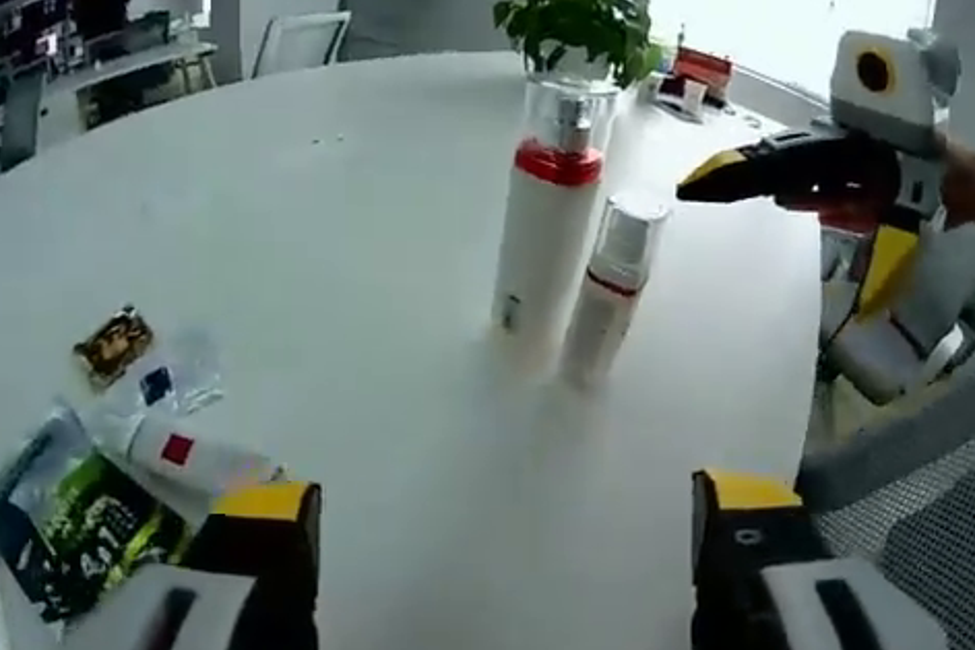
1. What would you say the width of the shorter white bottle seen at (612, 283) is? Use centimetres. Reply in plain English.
To grasp the shorter white bottle seen at (612, 283), the gripper must open about 2.9cm.
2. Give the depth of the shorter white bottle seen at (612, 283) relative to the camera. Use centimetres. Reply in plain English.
The shorter white bottle seen at (612, 283) lies at roughly 20.4cm from the camera.
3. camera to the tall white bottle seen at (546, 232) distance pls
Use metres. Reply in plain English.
Seen from the camera, the tall white bottle seen at (546, 232) lies at a depth of 0.221m.
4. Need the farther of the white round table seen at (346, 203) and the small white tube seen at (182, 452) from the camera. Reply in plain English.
Of the white round table seen at (346, 203) and the small white tube seen at (182, 452), the more remote from the camera is the white round table.
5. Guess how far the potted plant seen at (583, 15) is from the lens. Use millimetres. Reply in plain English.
Measured from the camera, the potted plant seen at (583, 15) is 780mm away.
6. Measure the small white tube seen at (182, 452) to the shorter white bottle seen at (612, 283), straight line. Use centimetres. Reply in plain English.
The 3D distance between the small white tube seen at (182, 452) and the shorter white bottle seen at (612, 283) comes to 22.3cm.
